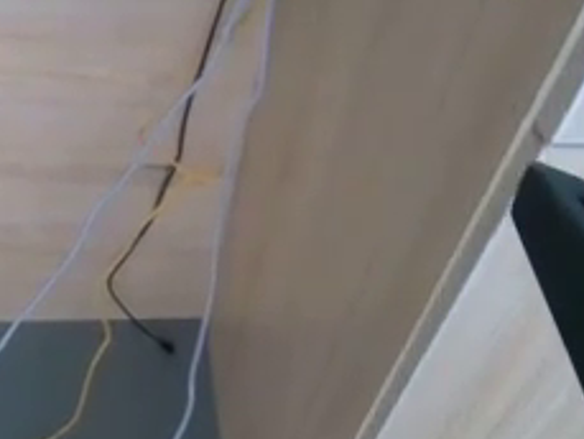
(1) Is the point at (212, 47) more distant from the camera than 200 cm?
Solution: nope
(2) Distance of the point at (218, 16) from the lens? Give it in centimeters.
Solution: approx. 92.1 cm
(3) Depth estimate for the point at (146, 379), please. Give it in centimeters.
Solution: approx. 121.2 cm
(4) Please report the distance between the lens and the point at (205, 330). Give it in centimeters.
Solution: approx. 127.2 cm
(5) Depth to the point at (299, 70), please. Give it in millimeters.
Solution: approx. 830 mm
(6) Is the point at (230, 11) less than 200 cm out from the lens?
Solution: yep
